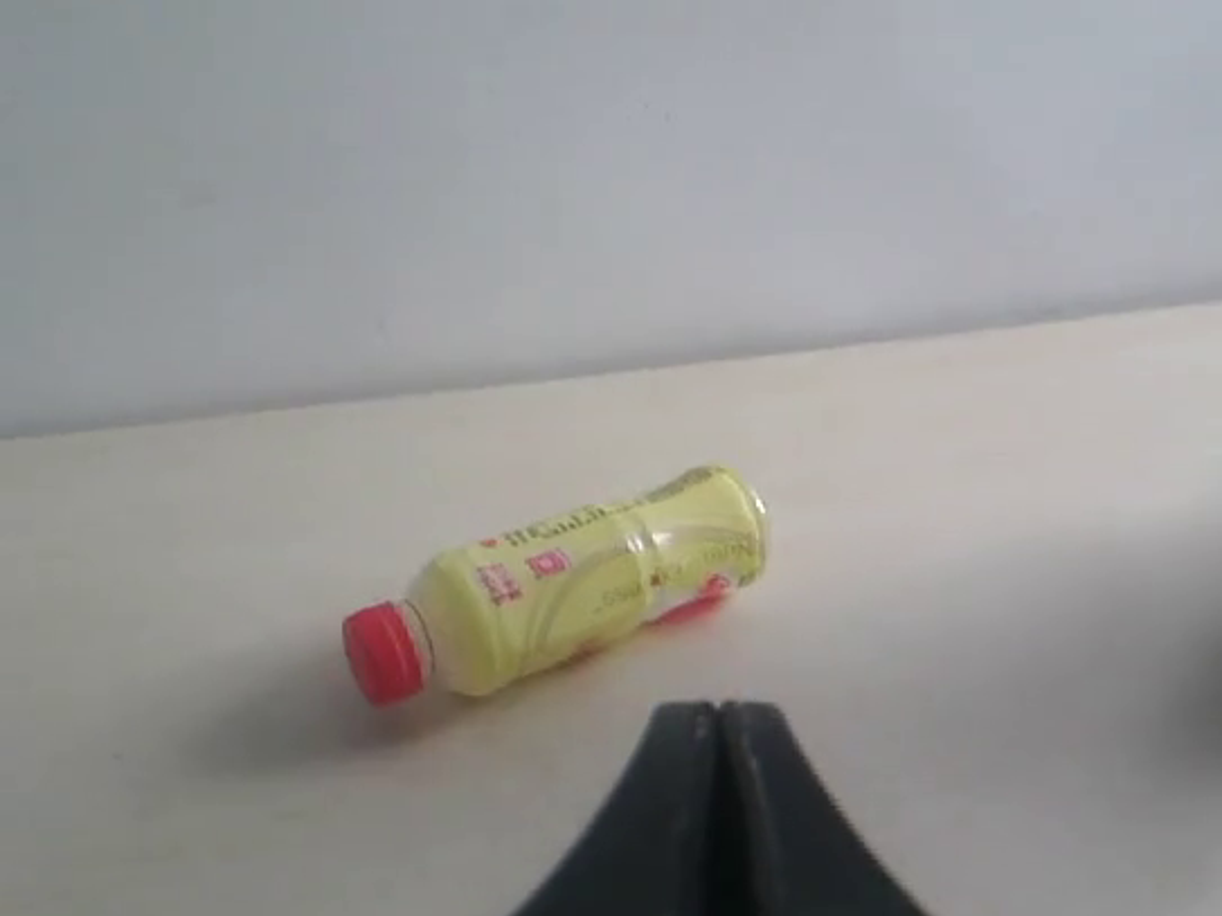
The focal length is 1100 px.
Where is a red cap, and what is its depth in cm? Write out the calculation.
Position in the image: (383, 653)
Opposite edges: (368, 608), (399, 701)
Apparent size = sqrt((399 - 368)^2 + (701 - 608)^2) = 98 px
Physical size ≈ 4.1 cm
Distance = focal length * physical size / apparent size = 1100 * 4.1 / 98 = 46.0 cm
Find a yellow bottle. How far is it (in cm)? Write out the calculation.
Position in the image: (532, 597)
Opposite edges: (352, 669), (761, 504)
Apparent size = sqrt((761 - 352)^2 + (669 - 504)^2) = 441 px
Physical size ≈ 20.1 cm
Distance = focal length * physical size / apparent size = 1100 * 20.1 / 441 = 50.1 cm
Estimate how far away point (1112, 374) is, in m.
0.795
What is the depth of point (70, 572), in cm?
52.5
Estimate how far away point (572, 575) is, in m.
0.482
